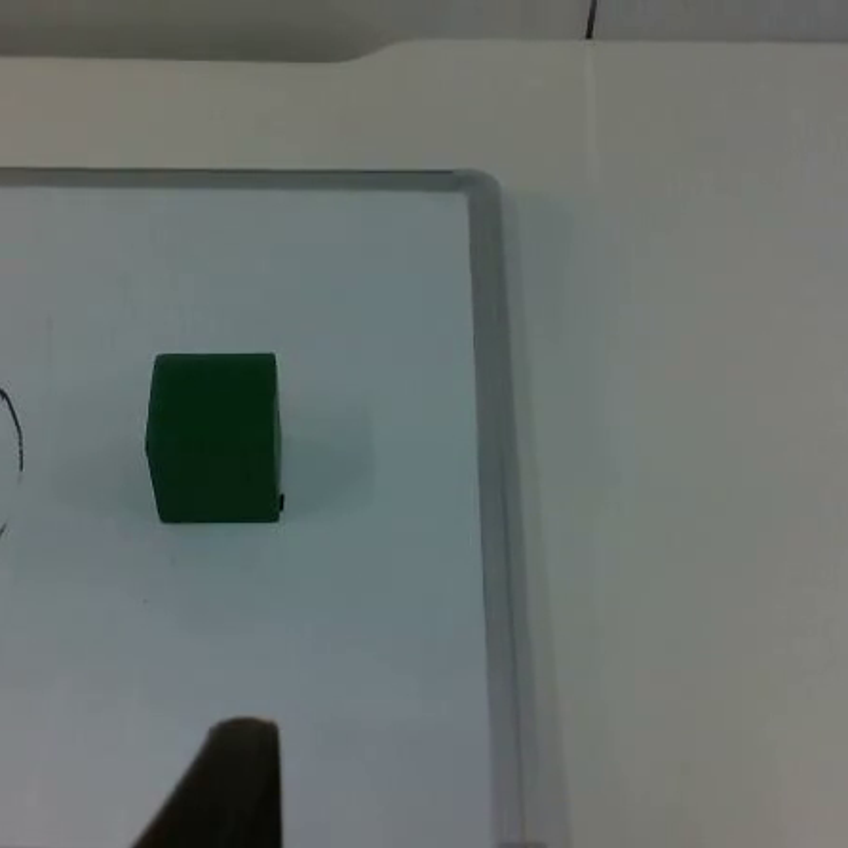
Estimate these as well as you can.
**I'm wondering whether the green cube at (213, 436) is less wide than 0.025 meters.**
no

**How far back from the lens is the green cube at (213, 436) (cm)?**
43.0 centimeters

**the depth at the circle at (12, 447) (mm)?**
500 millimeters

